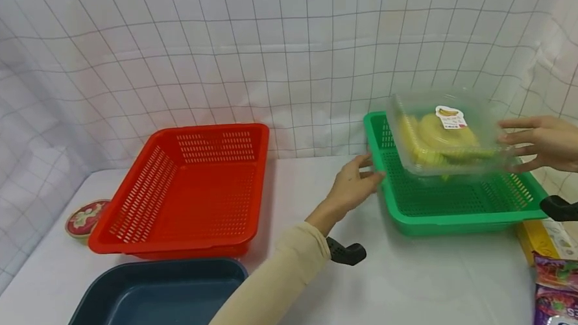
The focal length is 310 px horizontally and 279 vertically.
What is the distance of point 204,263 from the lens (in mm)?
561

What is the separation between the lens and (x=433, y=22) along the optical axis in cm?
56.2

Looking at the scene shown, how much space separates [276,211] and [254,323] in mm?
315

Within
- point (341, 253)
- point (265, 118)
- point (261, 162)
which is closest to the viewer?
point (341, 253)

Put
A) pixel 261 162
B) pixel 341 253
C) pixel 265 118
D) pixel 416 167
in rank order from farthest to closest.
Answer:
1. pixel 265 118
2. pixel 261 162
3. pixel 416 167
4. pixel 341 253

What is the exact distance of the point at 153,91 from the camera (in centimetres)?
66.7

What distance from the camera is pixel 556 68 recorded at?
46.5 cm

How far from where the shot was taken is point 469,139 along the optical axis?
1.692ft

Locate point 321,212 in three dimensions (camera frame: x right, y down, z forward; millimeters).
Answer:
(46, 77, 426)

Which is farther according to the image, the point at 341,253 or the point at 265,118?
the point at 265,118

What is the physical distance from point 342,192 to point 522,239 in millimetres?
362

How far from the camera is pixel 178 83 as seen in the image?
0.656 m

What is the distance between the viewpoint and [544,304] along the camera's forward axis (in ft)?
1.364

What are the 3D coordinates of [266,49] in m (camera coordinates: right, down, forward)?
(-0.040, -0.233, 0.592)

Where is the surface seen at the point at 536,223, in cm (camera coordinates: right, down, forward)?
(43.9, 12.0, 51.0)

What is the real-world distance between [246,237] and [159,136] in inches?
14.96

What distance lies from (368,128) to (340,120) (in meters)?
0.076

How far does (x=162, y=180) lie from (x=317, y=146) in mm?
357

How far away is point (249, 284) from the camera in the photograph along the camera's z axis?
1.202 feet

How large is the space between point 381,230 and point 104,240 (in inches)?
18.40

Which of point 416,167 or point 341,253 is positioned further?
point 416,167

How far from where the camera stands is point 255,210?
51.7cm
